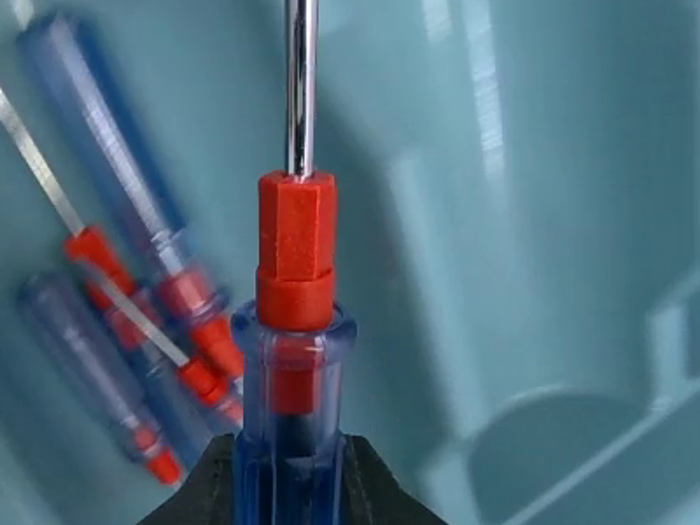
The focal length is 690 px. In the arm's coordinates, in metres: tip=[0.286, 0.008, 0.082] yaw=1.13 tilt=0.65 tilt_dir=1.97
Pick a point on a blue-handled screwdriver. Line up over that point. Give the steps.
Blue-handled screwdriver: pixel (289, 445)
Spot straight below the gripper: (171, 337)
Offset right in the image ≈ -0.009 m, after correcting for the viewing angle (in raw pixels, the point is right of the landing spot)
Offset up in the image ≈ 0.015 m, after correcting for the viewing angle (in raw pixels, the point is below the landing spot)
Image right, in the arm's axes = (cos(yaw), sin(yaw)) = (cos(1.13), sin(1.13)) = (0.427, 0.904)
Image up, in the arm's axes = (-sin(yaw), cos(yaw)) = (-0.904, 0.427)
Move = offset right * image right + offset up * image up = -0.009 * (0.427, 0.904) + 0.015 * (-0.904, 0.427) = (-0.017, -0.002) m
Goal = tip + move = (0.286, 0.008) + (-0.017, -0.002) = (0.269, 0.006) m
Distance to move = sqrt((-0.017)^2 + (-0.002)^2) = 0.017 m
Lined up already (within 0.02 m)? 0.017 < 0.02, so yes
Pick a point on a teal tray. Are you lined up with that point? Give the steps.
Teal tray: pixel (566, 181)
Spot straight below the gripper: (171, 337)
Offset right in the image ≈ 0.154 m
Offset up in the image ≈ 0.039 m
Image right, in the arm's axes = (cos(yaw), sin(yaw)) = (cos(1.13), sin(1.13)) = (0.427, 0.904)
Image up, in the arm's axes = (-sin(yaw), cos(yaw)) = (-0.904, 0.427)
Move = offset right * image right + offset up * image up = 0.154 * (0.427, 0.904) + 0.039 * (-0.904, 0.427) = (0.031, 0.156) m
Goal = tip + move = (0.286, 0.008) + (0.031, 0.156) = (0.317, 0.164) m
Distance to move = sqrt(0.031^2 + 0.156^2) = 0.159 m
Lined up (within 0.02 m)? 0.159 >= 0.02, so no
